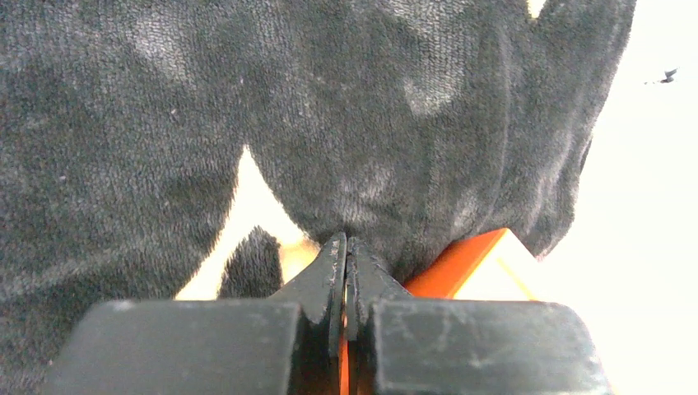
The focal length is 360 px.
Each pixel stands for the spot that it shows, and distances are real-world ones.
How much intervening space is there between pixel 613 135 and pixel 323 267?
1.937 ft

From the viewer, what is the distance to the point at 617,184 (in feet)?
1.637

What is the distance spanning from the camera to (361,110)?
0.134 meters

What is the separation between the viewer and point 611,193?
1.608 feet

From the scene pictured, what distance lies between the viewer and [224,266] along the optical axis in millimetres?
123

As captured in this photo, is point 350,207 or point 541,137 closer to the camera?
point 350,207

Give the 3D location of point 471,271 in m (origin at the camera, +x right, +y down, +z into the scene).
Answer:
(0.051, 0.030, 0.148)

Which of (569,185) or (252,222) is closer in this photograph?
(252,222)

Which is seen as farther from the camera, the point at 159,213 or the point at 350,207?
the point at 350,207

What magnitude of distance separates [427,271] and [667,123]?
2.102 feet

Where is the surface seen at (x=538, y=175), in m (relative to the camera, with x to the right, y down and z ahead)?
(0.099, -0.013, 0.184)

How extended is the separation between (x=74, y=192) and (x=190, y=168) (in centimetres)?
3.2

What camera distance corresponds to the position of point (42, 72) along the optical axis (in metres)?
0.098

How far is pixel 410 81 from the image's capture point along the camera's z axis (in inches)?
5.60

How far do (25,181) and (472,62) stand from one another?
0.503ft

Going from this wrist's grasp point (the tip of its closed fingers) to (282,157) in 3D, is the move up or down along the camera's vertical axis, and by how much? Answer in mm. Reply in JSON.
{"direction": "up", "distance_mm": 33}

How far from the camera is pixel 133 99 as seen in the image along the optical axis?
106 mm

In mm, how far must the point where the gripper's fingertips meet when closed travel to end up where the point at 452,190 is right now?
55

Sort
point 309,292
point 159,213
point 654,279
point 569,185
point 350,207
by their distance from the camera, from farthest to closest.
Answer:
point 654,279, point 569,185, point 350,207, point 159,213, point 309,292

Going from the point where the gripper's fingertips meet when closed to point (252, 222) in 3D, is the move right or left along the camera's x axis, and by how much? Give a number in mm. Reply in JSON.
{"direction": "left", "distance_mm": 31}

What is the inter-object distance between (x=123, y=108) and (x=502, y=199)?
0.546ft

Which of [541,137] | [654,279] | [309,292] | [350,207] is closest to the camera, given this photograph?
[309,292]

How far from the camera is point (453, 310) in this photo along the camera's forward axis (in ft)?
0.108

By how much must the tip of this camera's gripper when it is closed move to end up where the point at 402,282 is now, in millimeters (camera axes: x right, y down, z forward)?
(28, 21, 19)

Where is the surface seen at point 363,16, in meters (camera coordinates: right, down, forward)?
(0.005, -0.068, 0.131)

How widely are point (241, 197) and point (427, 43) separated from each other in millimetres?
92

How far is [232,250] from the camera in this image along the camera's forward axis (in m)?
0.123
